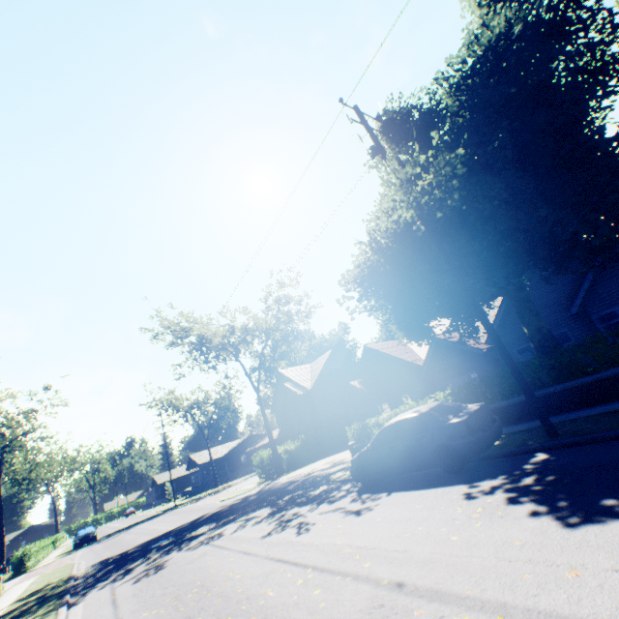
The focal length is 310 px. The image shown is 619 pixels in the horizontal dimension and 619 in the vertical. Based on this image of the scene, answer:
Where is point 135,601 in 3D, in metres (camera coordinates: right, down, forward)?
(-3.99, 6.71, 7.12)

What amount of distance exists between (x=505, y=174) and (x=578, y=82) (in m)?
4.08

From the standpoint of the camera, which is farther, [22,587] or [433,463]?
[22,587]

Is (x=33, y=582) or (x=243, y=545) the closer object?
(x=243, y=545)

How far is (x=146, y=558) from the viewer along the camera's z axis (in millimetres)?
11945

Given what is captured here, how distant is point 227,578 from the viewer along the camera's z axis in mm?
6301

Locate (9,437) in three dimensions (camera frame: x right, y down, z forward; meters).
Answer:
(-38.42, 16.39, 39.59)

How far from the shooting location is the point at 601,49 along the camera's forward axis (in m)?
8.03

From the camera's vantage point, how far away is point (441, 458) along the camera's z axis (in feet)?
26.1

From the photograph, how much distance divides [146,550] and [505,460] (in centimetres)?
1531

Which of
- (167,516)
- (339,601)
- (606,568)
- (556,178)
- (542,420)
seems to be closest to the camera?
(606,568)

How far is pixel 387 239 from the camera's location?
13.8 metres

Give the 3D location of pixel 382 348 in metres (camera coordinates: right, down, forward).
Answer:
(6.60, 3.54, 27.95)

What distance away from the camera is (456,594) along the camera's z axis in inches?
128

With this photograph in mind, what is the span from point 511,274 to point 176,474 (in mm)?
88751

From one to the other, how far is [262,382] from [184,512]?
47990 millimetres

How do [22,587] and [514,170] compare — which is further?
[22,587]

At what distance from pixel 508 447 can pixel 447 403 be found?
5.69 ft

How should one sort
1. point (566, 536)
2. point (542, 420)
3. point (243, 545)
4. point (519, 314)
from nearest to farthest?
point (566, 536) → point (542, 420) → point (243, 545) → point (519, 314)

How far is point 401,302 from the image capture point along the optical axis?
43.0 ft

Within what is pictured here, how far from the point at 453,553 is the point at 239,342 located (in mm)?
29410

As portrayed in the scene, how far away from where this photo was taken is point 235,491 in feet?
85.2

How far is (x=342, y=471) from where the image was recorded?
1434 cm
